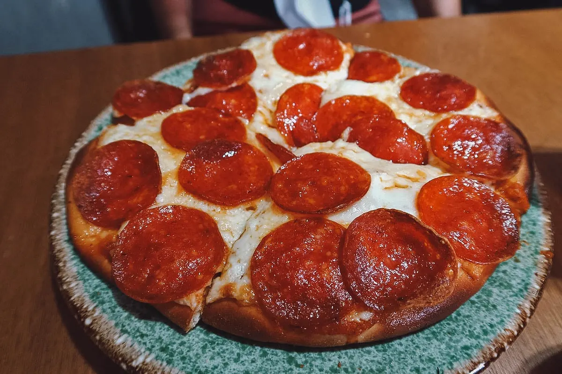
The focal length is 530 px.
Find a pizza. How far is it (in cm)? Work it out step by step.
Pixel: (301, 194)
Edges: (65, 194), (531, 187)
Apparent size = √((531 - 65)² + (194 - 187)²) = 466 px
True size ≈ 22.9 cm
Depth = focal length × true size / apparent size = 530 × 22.9 / 466 = 26.0 cm
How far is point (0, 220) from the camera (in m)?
0.306
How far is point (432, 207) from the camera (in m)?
0.250
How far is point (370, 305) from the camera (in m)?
0.223
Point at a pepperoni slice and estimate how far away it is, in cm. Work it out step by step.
Pixel: (396, 262)
Edges: (345, 240), (453, 285)
Apparent size = √((453 - 345)² + (285 - 240)²) = 117 px
True size ≈ 5.0 cm
Depth = focal length × true size / apparent size = 530 × 5.0 / 117 = 22.6 cm
